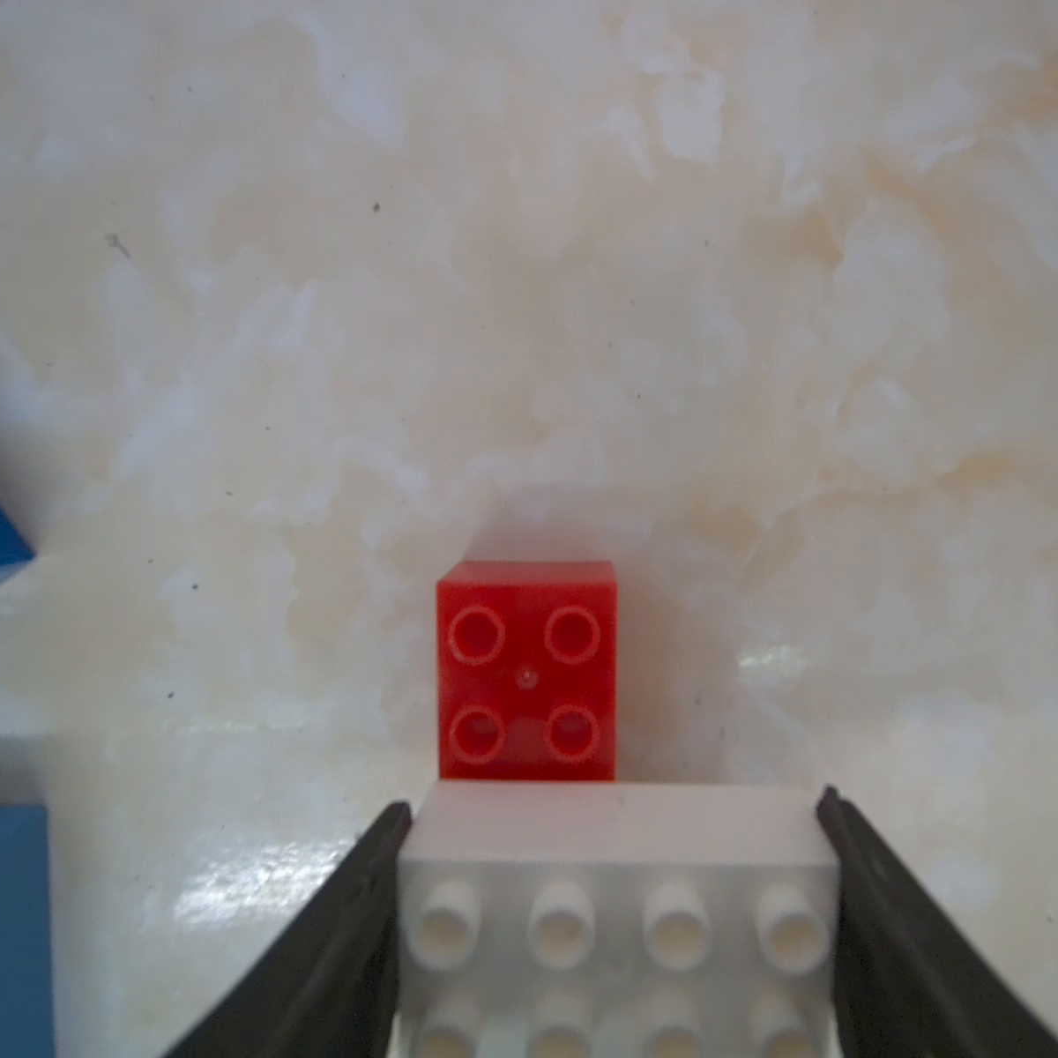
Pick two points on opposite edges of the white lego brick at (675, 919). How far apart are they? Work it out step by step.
Actual span ≈ 5.5 cm
Opposite edges: (400, 919), (836, 919)
Apparent span = 836 - 400 = 436 px
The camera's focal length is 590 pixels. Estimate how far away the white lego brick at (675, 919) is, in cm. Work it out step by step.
Depth = focal length * actual span / apparent span = 590 * 5.5 / 436 = 7.4 cm
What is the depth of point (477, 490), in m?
0.122
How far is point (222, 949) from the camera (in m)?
0.125
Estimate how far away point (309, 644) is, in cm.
12.2
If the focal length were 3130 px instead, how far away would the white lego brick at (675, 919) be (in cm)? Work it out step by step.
Depth = focal length * actual span / apparent span = 3130 * 5.5 / 436 = 39.5 cm
